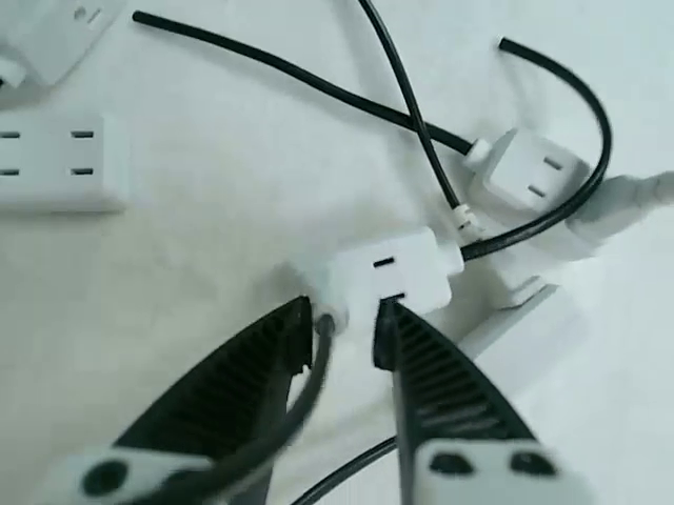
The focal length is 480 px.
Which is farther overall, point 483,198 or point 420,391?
point 483,198

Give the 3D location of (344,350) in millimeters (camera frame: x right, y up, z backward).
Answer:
(5, -38, -171)

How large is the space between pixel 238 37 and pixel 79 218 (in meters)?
0.087

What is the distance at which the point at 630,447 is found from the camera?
17.6cm

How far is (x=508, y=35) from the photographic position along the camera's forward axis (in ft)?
0.609

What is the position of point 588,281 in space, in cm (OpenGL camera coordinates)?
(9.6, -1.4, -18.0)

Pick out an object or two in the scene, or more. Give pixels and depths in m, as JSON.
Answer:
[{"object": "small white socket", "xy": [392, 273], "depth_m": 0.147}]

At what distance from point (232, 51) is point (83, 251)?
8.9 centimetres

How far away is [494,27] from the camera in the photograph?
0.186m

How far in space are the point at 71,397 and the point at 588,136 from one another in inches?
8.28

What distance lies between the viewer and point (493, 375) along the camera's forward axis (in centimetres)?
14.7

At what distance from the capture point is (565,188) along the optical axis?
160 millimetres

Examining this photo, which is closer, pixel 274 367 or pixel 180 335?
pixel 274 367

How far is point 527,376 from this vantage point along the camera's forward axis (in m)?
0.147

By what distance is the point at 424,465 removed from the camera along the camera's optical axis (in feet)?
0.239

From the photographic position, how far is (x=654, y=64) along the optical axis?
0.190 metres

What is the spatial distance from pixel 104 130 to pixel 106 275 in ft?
0.161
